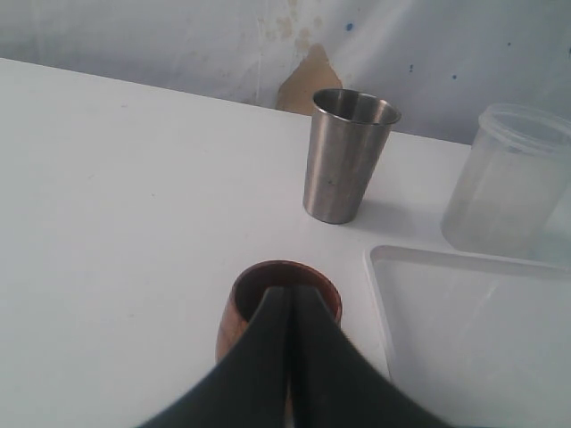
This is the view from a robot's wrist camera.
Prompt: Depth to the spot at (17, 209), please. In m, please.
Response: 0.414 m

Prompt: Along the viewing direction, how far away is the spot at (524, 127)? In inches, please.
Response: 17.7 in

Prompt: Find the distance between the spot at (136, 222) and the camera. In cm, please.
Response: 42.4 cm

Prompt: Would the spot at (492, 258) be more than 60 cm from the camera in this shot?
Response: no

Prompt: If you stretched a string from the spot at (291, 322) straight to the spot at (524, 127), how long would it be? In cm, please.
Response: 43.9 cm

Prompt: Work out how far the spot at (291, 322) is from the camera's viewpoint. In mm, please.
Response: 95 mm

